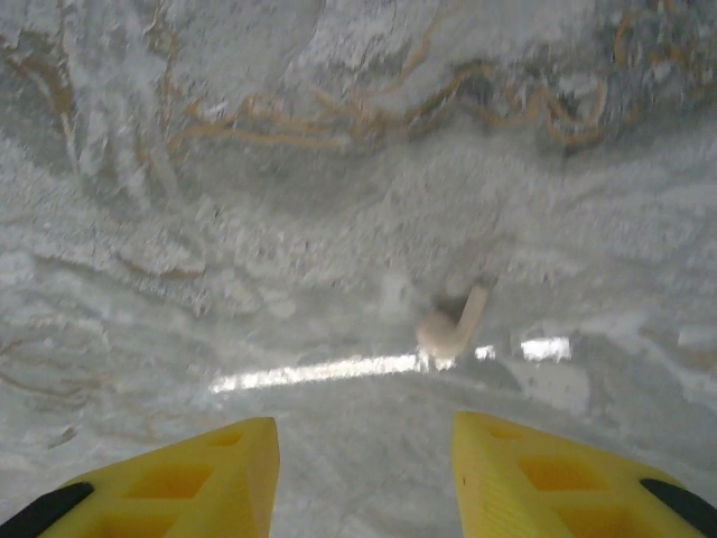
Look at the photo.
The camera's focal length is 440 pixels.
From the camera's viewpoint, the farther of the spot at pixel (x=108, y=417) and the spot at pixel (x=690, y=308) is the spot at pixel (x=108, y=417).
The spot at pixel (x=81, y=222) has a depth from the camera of 7.1 inches.
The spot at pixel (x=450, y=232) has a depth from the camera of 6.1 inches.
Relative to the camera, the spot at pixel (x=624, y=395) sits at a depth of 6.4 inches.
